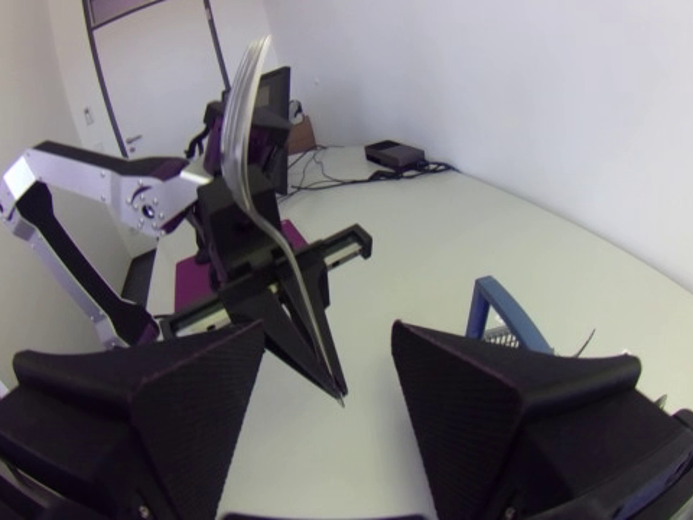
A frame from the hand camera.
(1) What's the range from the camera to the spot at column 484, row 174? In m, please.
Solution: approx. 0.909 m
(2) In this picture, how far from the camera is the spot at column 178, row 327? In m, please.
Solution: approx. 0.195 m
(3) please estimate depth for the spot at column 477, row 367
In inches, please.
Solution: approx. 2.6 in
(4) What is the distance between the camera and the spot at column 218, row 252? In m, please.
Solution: approx. 0.198 m
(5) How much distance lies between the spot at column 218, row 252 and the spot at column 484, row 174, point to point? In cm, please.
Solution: approx. 90.5 cm
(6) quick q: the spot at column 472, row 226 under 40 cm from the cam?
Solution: nope
